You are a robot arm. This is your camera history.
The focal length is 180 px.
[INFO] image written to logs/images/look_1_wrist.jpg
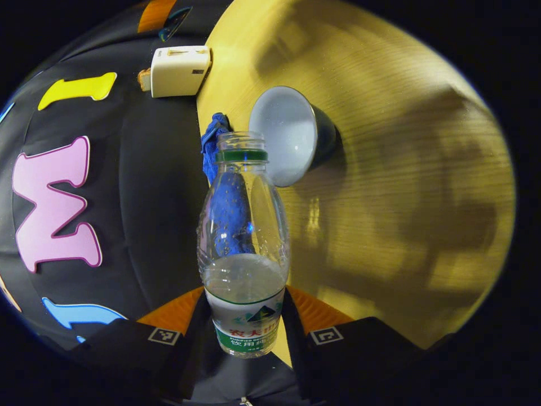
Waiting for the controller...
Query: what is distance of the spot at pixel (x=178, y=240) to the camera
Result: 36.9 cm.
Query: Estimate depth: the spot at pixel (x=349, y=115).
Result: 11.7 cm.
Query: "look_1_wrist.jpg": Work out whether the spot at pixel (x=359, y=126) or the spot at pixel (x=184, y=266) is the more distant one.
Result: The spot at pixel (x=184, y=266).
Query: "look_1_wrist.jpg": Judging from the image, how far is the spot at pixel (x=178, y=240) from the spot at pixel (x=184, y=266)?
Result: 7.5 cm.
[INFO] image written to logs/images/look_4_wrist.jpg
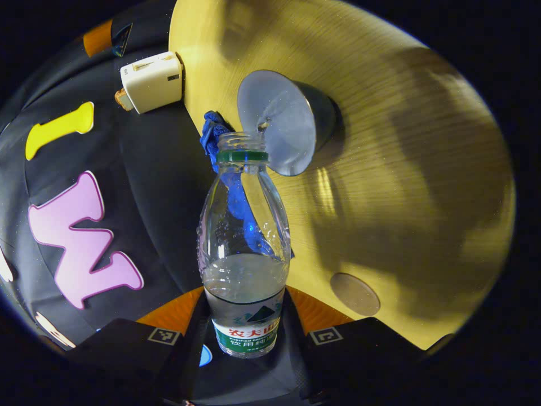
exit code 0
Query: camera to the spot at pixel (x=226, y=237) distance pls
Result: 8.9 cm.
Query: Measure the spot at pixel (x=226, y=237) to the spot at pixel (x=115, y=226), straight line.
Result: 36.7 cm.
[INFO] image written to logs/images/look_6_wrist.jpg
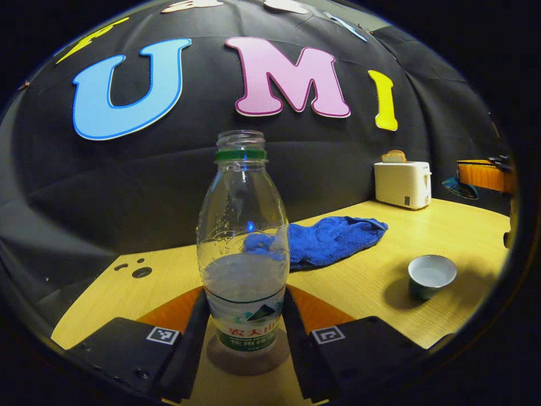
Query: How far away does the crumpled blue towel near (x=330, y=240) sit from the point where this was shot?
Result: 35.1 cm.
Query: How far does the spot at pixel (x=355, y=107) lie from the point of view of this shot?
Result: 43.1 cm.
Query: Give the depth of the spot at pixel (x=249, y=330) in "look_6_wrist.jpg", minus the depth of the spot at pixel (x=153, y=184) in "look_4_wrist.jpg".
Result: -24.7 cm.
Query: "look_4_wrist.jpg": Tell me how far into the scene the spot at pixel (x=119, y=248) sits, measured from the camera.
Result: 27.9 cm.
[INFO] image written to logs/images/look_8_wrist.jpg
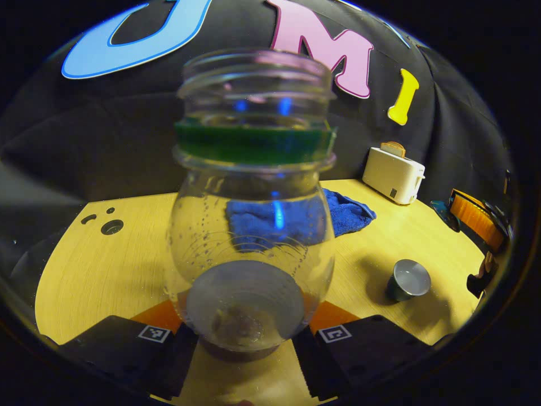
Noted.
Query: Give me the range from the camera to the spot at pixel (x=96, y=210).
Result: 25.4 cm.
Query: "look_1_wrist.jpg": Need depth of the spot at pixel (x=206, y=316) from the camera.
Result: 9.4 cm.
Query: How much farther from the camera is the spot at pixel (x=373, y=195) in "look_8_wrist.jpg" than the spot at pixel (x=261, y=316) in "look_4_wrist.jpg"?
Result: 43.5 cm.
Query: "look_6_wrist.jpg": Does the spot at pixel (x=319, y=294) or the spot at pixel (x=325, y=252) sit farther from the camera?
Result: The spot at pixel (x=325, y=252).
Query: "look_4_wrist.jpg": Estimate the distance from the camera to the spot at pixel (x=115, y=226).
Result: 28.1 cm.
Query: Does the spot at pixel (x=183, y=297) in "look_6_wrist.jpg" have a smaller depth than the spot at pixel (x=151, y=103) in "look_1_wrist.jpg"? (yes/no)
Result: Yes.
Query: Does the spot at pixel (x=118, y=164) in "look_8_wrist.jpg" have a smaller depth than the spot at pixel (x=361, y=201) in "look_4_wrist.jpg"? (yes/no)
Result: No.
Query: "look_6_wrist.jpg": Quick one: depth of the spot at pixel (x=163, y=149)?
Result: 29.1 cm.
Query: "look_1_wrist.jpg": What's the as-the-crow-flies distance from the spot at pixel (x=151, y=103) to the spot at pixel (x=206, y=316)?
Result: 52.3 cm.
